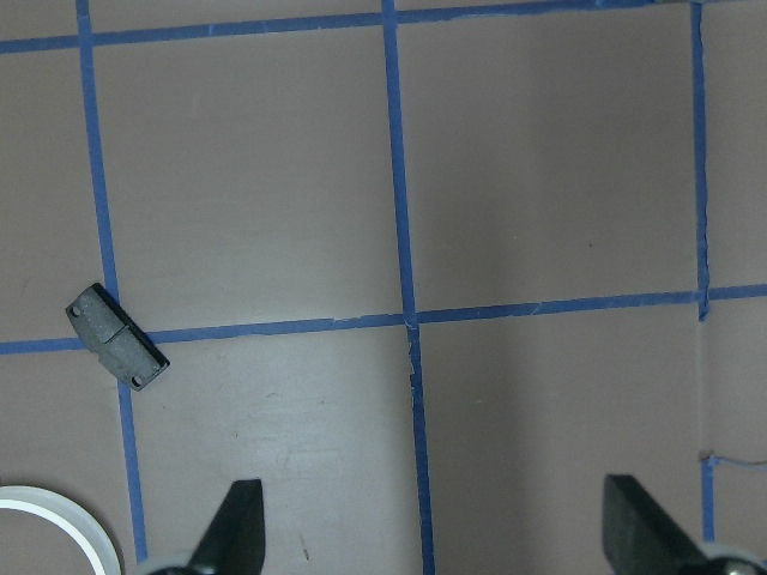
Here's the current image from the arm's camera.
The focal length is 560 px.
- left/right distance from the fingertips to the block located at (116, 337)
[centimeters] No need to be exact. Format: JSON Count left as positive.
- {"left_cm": 23}
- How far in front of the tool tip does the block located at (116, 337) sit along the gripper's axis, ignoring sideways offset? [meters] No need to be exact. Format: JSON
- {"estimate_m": 0.28}
